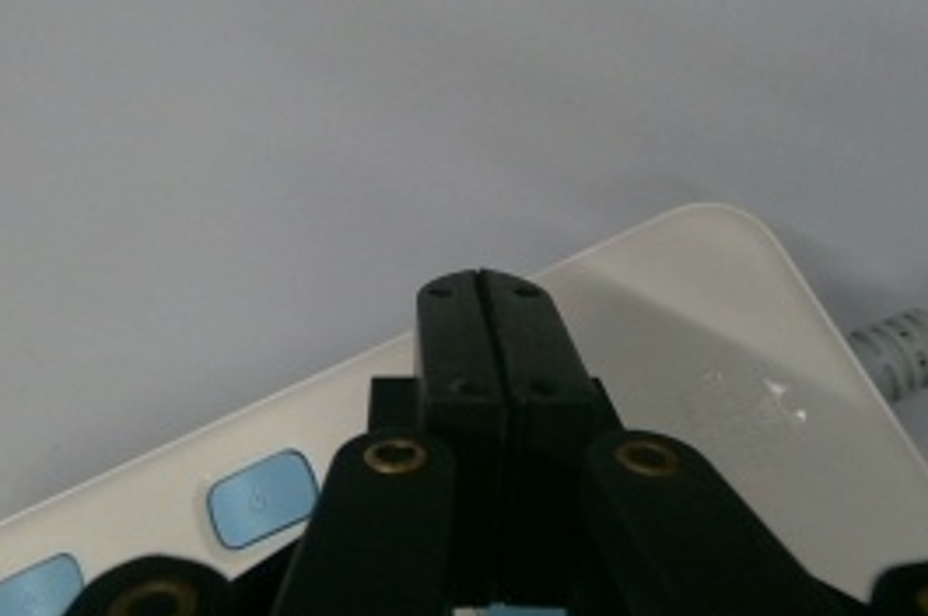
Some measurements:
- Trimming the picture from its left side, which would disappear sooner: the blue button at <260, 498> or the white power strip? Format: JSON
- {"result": "the blue button"}
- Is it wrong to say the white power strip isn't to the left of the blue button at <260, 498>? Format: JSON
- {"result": "no"}
